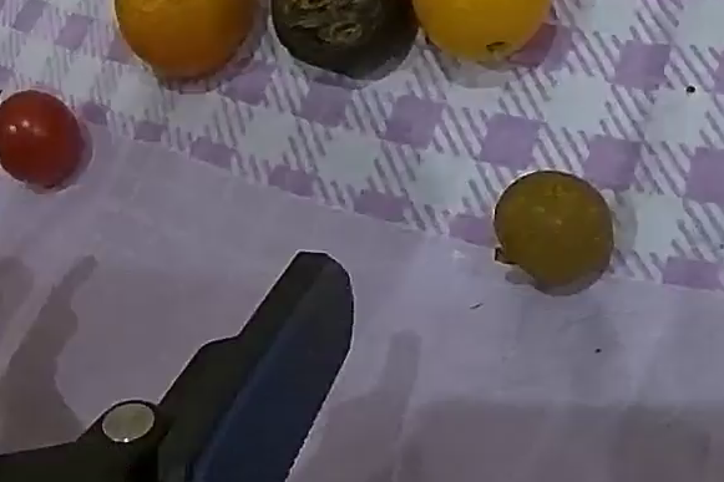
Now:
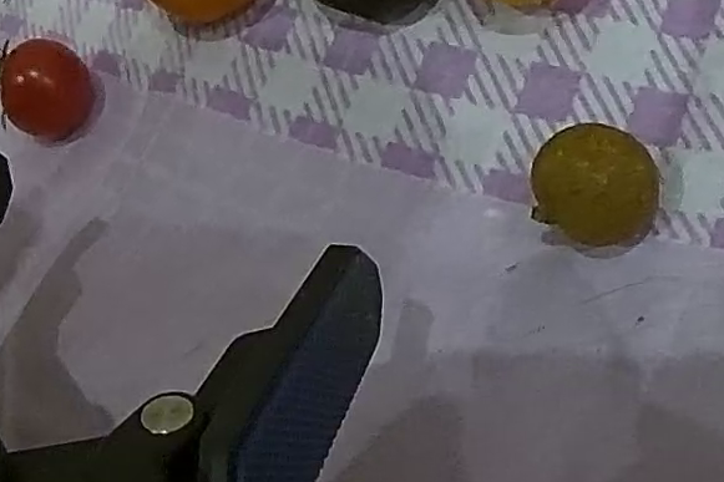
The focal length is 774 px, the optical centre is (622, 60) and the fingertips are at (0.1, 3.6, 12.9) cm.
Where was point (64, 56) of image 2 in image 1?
[53, 107]
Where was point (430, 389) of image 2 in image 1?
[405, 417]
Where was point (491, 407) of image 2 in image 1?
[463, 431]
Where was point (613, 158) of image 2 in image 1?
[568, 202]
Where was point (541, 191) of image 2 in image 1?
[503, 233]
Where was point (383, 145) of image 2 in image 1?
[356, 191]
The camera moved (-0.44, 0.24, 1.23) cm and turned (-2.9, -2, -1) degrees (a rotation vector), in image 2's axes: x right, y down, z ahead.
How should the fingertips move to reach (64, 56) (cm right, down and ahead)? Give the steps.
Match in image 1: (53, 107)
Lens distortion: too large to triangulate
Estimated depth ≈ 17.0 cm
Right of the camera ≈ -15.2 cm
Down from the camera ≈ -0.1 cm
Offset = (right, down, depth) - fingertips = (-15.2, -0.1, 17.0) - (0.1, 3.6, 12.9) = (-15.3, -3.7, 4.1) cm
Would the fingertips close on that exact spot? no
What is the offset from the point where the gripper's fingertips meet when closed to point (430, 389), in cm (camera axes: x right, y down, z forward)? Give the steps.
Match in image 1: (405, 417)
Lens distortion: too large to triangulate
Estimated depth ≈ 15.1 cm
Right of the camera ≈ -4.1 cm
Down from the camera ≈ 7.0 cm
Offset = (right, down, depth) - fingertips = (-4.1, 7.0, 15.1) - (0.1, 3.6, 12.9) = (-4.2, 3.4, 2.2) cm
Would the fingertips close on that exact spot? no
